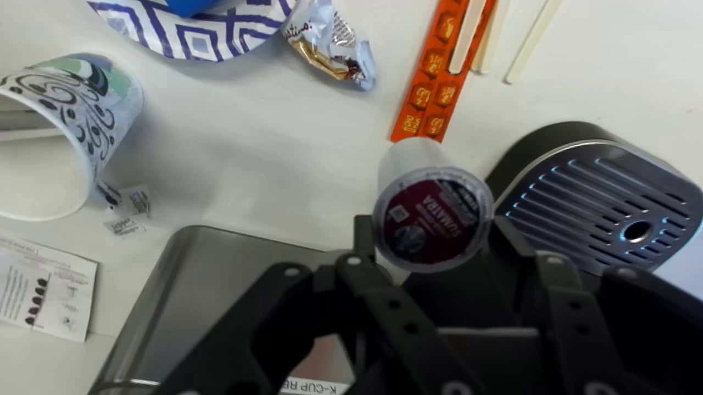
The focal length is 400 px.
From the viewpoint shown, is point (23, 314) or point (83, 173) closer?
point (83, 173)

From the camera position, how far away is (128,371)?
269 millimetres

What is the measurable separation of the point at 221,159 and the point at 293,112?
8.1 centimetres

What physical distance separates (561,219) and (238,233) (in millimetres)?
305

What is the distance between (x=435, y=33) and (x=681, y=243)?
316mm

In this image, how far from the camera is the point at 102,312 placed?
1.538 feet

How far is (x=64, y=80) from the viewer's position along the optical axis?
24.3 cm

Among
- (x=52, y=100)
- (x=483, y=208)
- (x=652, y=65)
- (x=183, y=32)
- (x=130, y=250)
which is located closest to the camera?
(x=483, y=208)

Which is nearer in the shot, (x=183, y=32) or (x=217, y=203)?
(x=183, y=32)

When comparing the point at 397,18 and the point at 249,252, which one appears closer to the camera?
the point at 397,18

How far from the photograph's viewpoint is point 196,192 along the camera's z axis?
380 mm

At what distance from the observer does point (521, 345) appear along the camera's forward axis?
0.301 ft

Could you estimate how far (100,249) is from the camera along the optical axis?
411 mm

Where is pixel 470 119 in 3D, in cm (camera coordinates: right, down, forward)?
(10.0, -6.8, 34.5)

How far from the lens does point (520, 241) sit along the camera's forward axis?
0.141 metres

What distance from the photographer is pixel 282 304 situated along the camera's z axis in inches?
4.02

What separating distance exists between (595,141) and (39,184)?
15.58 inches

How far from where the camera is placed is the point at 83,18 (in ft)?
0.943

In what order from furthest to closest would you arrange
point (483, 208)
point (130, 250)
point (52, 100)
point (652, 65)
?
point (130, 250)
point (652, 65)
point (52, 100)
point (483, 208)

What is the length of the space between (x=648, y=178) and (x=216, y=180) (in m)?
0.376

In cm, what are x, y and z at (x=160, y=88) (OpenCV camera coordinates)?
(-15.4, -8.8, 31.9)

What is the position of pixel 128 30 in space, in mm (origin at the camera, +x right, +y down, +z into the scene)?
(-145, -109, 259)

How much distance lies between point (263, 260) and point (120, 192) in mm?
145
